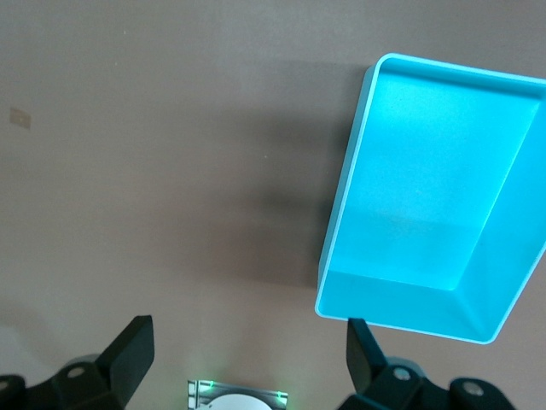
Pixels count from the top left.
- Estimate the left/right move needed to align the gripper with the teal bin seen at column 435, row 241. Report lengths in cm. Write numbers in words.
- right by twenty-five centimetres
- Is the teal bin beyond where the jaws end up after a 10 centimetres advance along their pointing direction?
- yes
